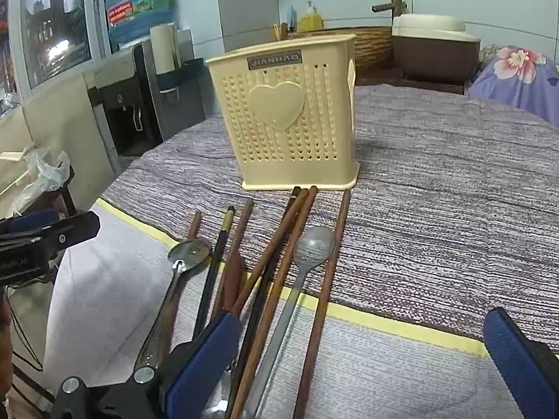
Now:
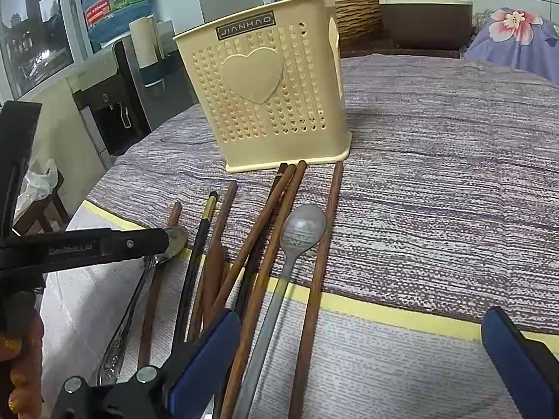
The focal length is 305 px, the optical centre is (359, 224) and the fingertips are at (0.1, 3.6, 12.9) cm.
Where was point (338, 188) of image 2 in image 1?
[345, 213]
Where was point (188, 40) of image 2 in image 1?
[220, 65]
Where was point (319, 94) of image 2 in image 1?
[334, 129]
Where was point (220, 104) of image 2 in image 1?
[244, 127]
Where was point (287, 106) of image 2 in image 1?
[305, 136]
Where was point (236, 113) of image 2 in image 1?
[257, 137]
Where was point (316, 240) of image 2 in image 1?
[325, 258]
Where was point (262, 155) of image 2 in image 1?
[278, 177]
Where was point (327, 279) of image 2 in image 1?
[333, 292]
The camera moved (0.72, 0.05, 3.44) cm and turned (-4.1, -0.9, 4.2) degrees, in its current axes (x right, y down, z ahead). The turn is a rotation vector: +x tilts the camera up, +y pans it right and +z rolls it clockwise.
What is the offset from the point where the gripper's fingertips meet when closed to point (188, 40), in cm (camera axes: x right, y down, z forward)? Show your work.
Same point in image 1: (220, 65)
Lens distortion: too large to triangulate
Depth ≈ 19.5 cm
Right of the camera ≈ -14.7 cm
Down from the camera ≈ -15.8 cm
Offset = (right, down, depth) - fingertips = (-14.7, -15.8, 19.5) - (0.1, 3.6, 12.9) = (-14.8, -19.4, 6.6) cm
Between the fingers? no
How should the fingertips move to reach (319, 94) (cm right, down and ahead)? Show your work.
Same point in image 1: (334, 129)
Lens distortion: too large to triangulate
Depth ≈ 23.7 cm
Right of the camera ≈ -3.4 cm
Down from the camera ≈ -10.8 cm
Offset = (right, down, depth) - fingertips = (-3.4, -10.8, 23.7) - (0.1, 3.6, 12.9) = (-3.5, -14.4, 10.8) cm
Between the fingers? no
